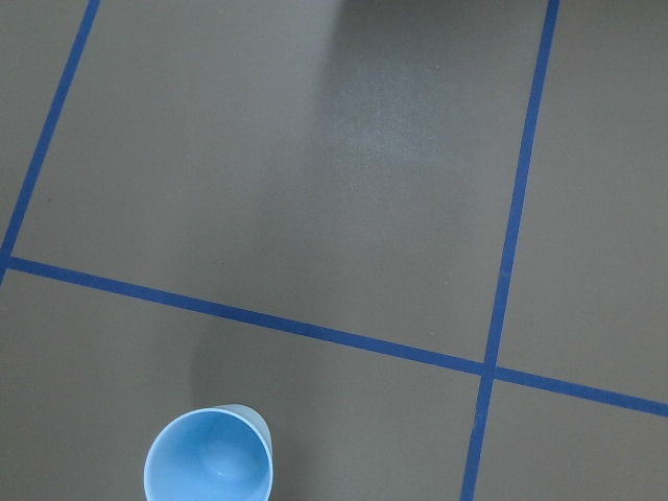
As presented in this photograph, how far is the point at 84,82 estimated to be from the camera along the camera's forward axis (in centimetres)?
41.4

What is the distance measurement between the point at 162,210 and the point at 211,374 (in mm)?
140

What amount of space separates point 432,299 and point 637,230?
0.184 meters

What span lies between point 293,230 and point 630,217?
28.4 cm

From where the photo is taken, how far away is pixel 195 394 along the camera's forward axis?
1.235 feet

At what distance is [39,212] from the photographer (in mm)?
396

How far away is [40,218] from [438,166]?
13.15 inches

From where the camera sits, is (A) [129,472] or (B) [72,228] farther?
(B) [72,228]

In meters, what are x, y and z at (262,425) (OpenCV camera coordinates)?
(-0.053, 0.130, 0.355)

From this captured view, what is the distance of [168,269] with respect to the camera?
0.391m

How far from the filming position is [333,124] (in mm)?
413

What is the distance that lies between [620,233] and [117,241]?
0.418m

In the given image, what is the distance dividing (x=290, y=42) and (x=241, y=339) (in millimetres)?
260

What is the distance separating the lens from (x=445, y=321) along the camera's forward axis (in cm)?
38.9

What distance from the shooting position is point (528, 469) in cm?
37.3

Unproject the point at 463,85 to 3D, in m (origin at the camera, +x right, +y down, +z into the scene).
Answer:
(0.113, -0.143, 0.421)

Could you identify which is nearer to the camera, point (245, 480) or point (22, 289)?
point (245, 480)

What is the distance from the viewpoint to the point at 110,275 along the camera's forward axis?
38.9 cm

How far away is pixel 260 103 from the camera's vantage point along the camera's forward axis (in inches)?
16.31

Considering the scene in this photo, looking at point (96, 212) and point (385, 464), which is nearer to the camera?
point (385, 464)

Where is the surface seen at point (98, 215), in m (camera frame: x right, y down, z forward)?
(-0.194, -0.027, 0.396)
